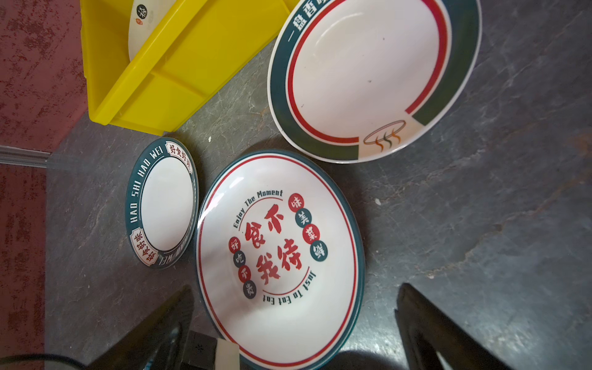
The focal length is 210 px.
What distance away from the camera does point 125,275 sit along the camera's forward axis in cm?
36.2

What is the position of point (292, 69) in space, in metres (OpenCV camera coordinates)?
(0.000, -0.111, 0.222)

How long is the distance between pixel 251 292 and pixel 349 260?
0.121m

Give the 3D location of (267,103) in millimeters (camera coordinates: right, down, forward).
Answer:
(-30, -88, 250)

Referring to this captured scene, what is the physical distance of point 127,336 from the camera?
0.065 m

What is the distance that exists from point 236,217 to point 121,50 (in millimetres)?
307

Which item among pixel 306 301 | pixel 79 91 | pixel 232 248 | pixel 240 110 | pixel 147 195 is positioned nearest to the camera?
pixel 306 301

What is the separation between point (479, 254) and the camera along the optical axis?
0.483 ft

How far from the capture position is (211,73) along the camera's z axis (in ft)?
0.842

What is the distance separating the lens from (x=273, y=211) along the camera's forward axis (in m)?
0.223

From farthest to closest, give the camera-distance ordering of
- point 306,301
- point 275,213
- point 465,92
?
point 275,213 → point 306,301 → point 465,92

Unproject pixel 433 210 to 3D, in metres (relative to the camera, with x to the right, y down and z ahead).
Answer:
(0.110, 0.021, 0.162)

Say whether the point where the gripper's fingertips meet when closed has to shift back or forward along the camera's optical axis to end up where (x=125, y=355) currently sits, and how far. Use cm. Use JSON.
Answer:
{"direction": "back", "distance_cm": 3.6}

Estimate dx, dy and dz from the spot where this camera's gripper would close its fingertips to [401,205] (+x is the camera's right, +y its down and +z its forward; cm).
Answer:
(9.0, -3.2, 7.7)

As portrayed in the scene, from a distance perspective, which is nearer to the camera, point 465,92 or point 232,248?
point 465,92

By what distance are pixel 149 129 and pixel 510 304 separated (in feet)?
1.355

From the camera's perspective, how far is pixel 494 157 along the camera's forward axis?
14.8 centimetres

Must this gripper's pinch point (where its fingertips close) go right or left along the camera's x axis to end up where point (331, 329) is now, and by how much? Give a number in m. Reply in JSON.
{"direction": "right", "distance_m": 0.032}

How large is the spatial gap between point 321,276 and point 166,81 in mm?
260

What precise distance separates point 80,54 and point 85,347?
0.554 metres

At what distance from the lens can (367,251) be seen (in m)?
0.181

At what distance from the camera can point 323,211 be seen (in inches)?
7.50

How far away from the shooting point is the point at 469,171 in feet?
0.506

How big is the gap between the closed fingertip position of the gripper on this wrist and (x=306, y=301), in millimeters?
114

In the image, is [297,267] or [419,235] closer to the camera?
[419,235]

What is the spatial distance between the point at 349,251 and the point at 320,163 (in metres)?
0.083

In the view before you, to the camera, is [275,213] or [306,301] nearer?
[306,301]
